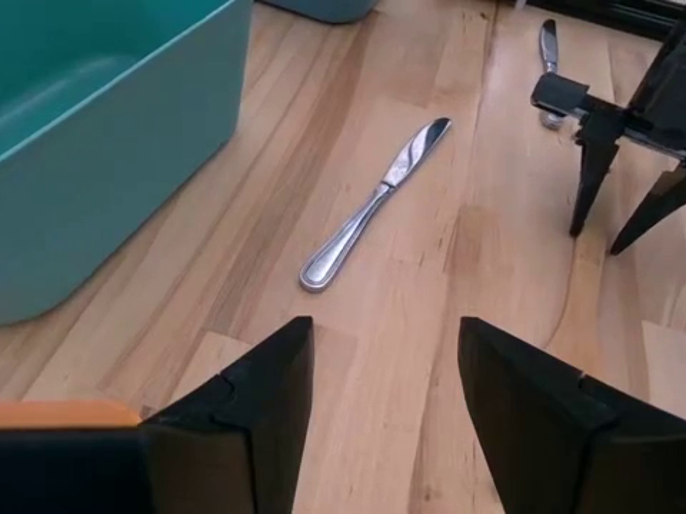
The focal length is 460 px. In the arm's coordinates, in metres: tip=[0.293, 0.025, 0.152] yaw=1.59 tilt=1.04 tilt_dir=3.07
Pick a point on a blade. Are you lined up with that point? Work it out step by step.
Blade: pixel (420, 144)
Going straight down, the gripper lands at: (325, 492)
Offset right in the picture ≈ 0.070 m
Offset up in the picture ≈ 0.262 m
Picture right, in the arm's axes = (cos(yaw), sin(yaw)) = (cos(1.59), sin(1.59)) = (-0.019, 1.000)
Picture up, in the arm's axes = (-sin(yaw), cos(yaw)) = (-1.000, -0.019)
Move = offset right × picture right + offset up × picture up = 0.070 × (-0.019, 1.000) + 0.262 × (-1.000, -0.019) = (-0.263, 0.065) m
Target = tip + move = (0.293, 0.025) + (-0.263, 0.065) = (0.030, 0.090) m
Length of the move = √((-0.263)² + 0.065²) = 0.271 m
Lined up (within 0.02 m)? 0.271 ≥ 0.02, so no
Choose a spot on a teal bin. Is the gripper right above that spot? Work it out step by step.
Teal bin: pixel (90, 143)
Going straight down, the gripper lands at: (325, 492)
Offset right in the picture ≈ -0.121 m
Offset up in the picture ≈ 0.120 m
Picture right, in the arm's axes = (cos(yaw), sin(yaw)) = (cos(1.59), sin(1.59)) = (-0.019, 1.000)
Picture up, in the arm's axes = (-sin(yaw), cos(yaw)) = (-1.000, -0.019)
Move = offset right × picture right + offset up × picture up = -0.121 × (-0.019, 1.000) + 0.120 × (-1.000, -0.019) = (-0.118, -0.123) m
Target = tip + move = (0.293, 0.025) + (-0.118, -0.123) = (0.175, -0.098) m
Length of the move = √((-0.118)² + (-0.123)²) = 0.170 m
Lined up (within 0.02 m)? 0.170 ≥ 0.02, so no
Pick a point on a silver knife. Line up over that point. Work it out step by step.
Silver knife: pixel (322, 266)
Going straight down, the gripper lands at: (325, 492)
Offset right in the picture ≈ -0.006 m
Offset up in the picture ≈ 0.132 m
Picture right, in the arm's axes = (cos(yaw), sin(yaw)) = (cos(1.59), sin(1.59)) = (-0.019, 1.000)
Picture up, in the arm's axes = (-sin(yaw), cos(yaw)) = (-1.000, -0.019)
Move = offset right × picture right + offset up × picture up = -0.006 × (-0.019, 1.000) + 0.132 × (-1.000, -0.019) = (-0.132, -0.009) m
Target = tip + move = (0.293, 0.025) + (-0.132, -0.009) = (0.161, 0.016) m
Length of the move = √((-0.132)² + (-0.009)²) = 0.132 m
Lined up to begin with (within 0.02 m)? 0.132 ≥ 0.02, so no
